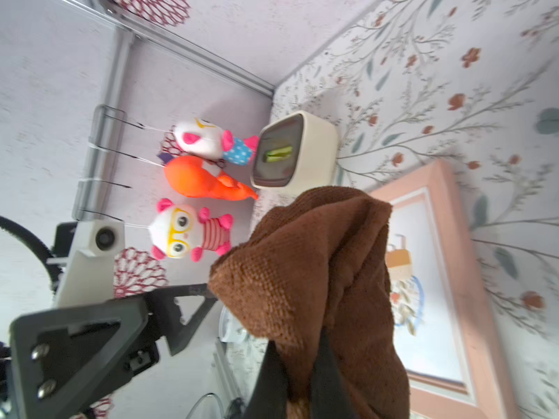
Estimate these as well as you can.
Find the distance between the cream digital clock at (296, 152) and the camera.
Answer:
About 34.0cm
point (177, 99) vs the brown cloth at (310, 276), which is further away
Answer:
Point (177, 99)
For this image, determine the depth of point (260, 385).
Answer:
About 6.6cm
